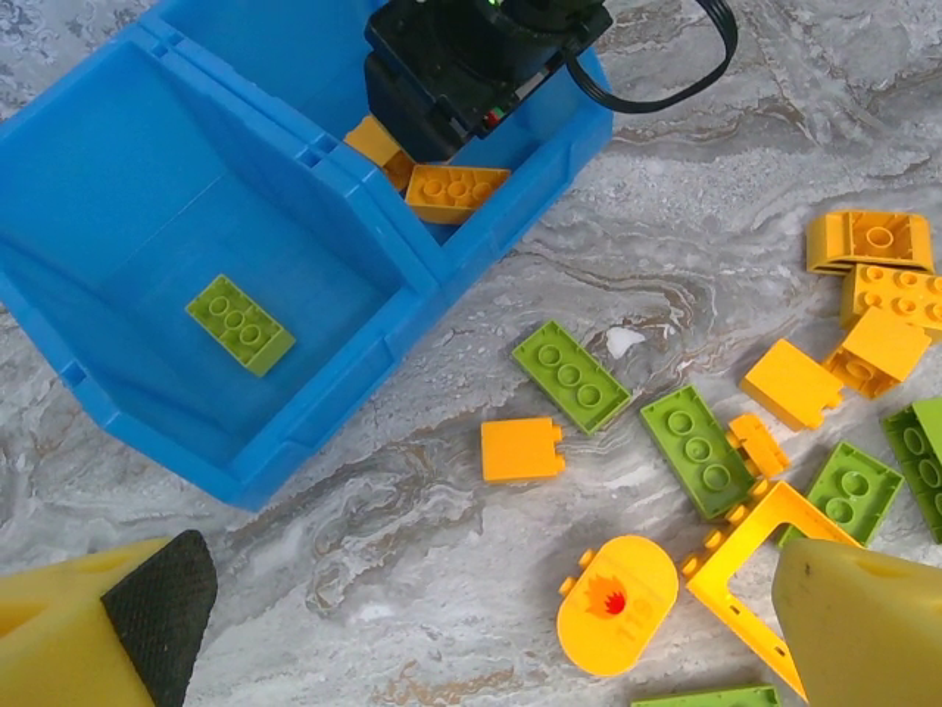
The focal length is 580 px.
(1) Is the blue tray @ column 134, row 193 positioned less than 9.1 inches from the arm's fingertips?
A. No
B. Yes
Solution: A. No
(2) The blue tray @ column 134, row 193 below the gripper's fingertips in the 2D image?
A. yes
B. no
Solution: B. no
